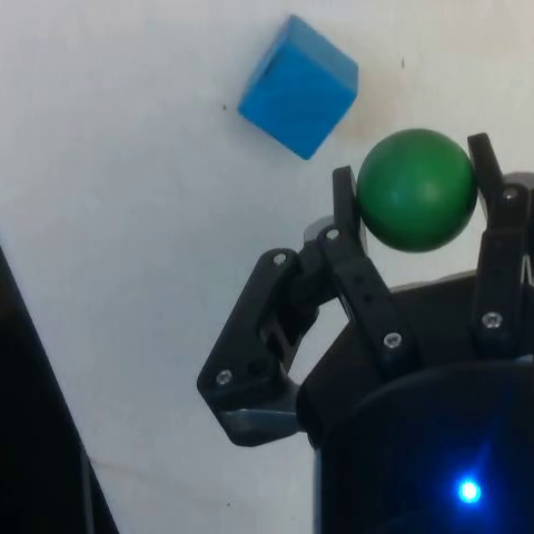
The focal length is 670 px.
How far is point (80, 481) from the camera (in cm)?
66.7
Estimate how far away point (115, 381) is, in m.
0.574
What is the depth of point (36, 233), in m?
0.490
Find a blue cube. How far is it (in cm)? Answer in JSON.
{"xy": [303, 86], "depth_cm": 36.6}
